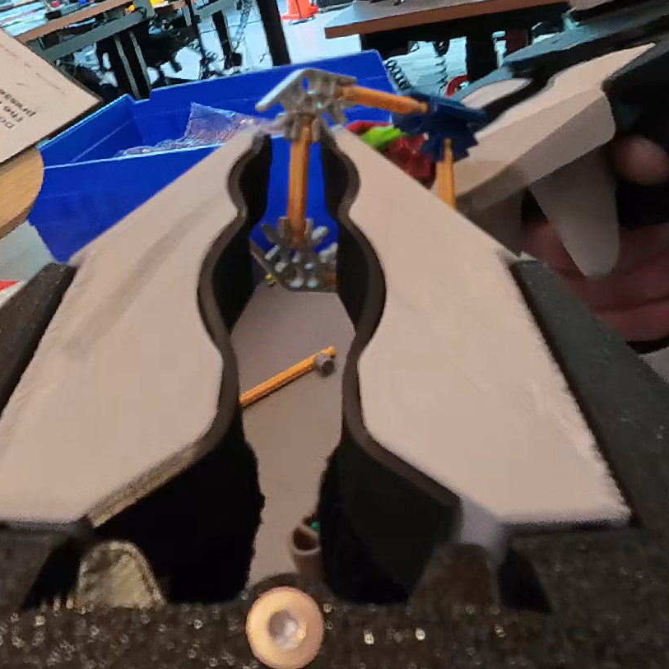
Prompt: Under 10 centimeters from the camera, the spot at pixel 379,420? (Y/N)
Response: Y

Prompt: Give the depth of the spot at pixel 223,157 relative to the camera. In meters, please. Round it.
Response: 0.11 meters

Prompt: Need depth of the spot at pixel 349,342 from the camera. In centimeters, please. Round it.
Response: 40 centimeters

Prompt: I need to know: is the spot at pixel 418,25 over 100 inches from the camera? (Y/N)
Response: N

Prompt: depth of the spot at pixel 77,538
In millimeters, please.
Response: 66 millimeters

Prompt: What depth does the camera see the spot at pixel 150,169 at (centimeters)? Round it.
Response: 47 centimeters

